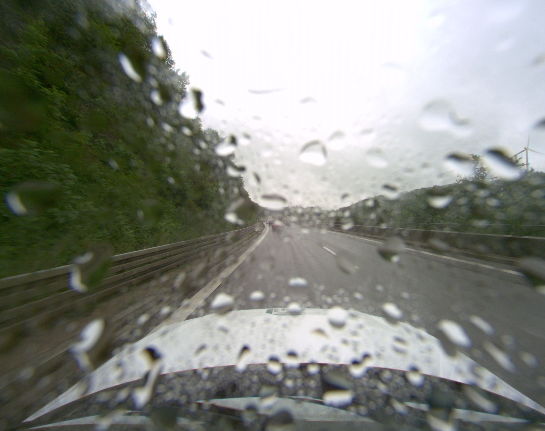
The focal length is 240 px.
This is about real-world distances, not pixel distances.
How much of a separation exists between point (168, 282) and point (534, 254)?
35.2ft

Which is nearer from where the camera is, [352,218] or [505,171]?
[505,171]

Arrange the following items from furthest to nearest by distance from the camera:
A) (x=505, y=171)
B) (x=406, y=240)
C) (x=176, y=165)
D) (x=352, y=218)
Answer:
(x=352, y=218) → (x=505, y=171) → (x=176, y=165) → (x=406, y=240)

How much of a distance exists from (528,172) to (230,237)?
2299cm

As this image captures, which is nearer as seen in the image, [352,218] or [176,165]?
[176,165]

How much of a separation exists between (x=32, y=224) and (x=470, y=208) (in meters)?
28.6

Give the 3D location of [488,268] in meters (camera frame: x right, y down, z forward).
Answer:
(6.46, 1.56, 6.85)

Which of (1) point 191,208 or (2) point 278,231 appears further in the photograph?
(2) point 278,231

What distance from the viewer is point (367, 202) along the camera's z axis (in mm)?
41440

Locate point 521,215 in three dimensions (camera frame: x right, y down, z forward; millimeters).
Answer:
(13905, 18, 12719)

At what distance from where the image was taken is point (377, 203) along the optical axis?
41.1 meters

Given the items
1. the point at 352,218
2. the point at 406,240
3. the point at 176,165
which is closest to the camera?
the point at 406,240

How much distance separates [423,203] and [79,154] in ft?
85.8

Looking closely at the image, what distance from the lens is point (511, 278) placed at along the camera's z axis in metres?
5.64

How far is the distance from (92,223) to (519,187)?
27598mm

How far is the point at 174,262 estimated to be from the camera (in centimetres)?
675

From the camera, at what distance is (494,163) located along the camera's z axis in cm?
1888

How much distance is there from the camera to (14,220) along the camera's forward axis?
5.59 m

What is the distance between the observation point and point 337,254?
1023 cm

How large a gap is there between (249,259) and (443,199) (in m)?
20.8

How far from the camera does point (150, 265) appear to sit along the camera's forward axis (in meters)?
5.68

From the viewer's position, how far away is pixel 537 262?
22.2 ft

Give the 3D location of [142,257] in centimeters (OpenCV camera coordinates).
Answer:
(-278, 88, 520)
